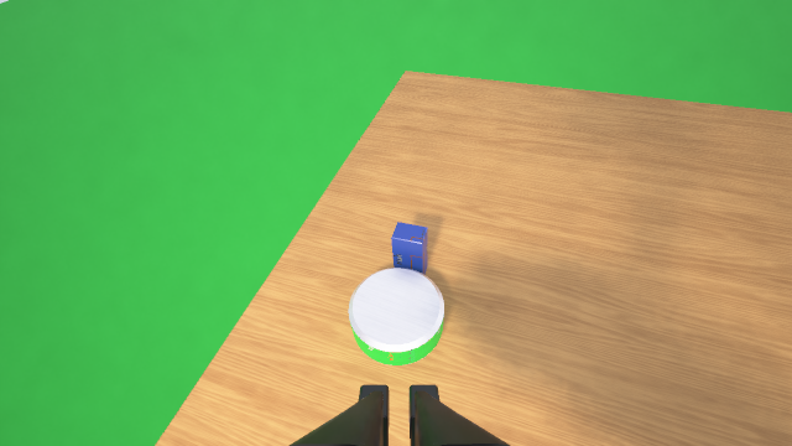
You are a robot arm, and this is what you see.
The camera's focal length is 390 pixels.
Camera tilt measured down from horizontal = 47 deg
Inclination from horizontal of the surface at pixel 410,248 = 89 deg
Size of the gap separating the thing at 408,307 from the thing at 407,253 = 0.7 centimeters
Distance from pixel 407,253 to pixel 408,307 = 5.4 centimeters
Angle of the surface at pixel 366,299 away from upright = 90 deg
